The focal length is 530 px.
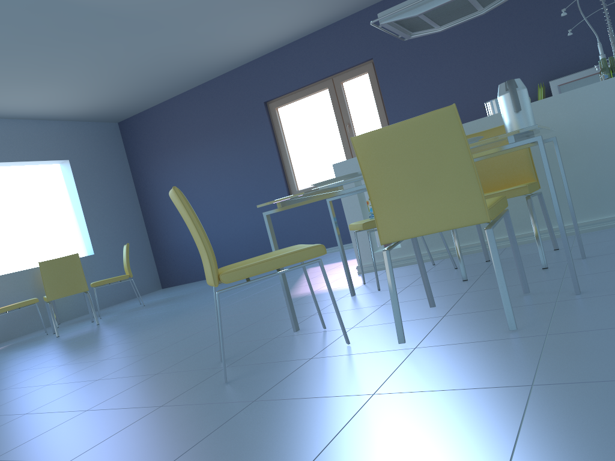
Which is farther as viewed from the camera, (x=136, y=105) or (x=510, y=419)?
(x=136, y=105)

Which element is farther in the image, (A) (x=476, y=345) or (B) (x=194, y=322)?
(B) (x=194, y=322)

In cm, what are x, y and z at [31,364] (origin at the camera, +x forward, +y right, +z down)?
(353, -183, 89)

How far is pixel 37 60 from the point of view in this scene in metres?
4.89

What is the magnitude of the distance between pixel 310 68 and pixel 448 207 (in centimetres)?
485

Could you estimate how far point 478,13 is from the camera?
3.68 metres

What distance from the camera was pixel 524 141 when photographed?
5.95 feet

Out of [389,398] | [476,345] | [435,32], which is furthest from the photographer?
[435,32]

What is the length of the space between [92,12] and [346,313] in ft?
11.0

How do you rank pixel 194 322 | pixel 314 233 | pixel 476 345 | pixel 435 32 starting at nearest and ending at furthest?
pixel 476 345 → pixel 194 322 → pixel 435 32 → pixel 314 233

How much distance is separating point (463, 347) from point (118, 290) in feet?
20.8

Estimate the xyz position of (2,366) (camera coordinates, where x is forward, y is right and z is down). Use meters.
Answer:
(3.79, -2.17, 0.97)

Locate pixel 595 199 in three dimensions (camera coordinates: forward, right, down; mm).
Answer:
(2992, 1618, -174)

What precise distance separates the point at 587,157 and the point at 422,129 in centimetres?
184

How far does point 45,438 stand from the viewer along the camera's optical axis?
1.73 meters

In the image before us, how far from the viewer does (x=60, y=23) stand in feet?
14.1

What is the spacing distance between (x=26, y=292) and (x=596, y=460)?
251 inches

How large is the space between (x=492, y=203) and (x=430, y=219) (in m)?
0.24

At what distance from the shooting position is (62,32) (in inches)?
176

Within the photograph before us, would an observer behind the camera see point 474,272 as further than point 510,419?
Yes

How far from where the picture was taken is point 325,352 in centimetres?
190

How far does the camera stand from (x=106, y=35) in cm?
474

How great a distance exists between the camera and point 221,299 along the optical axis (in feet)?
14.5
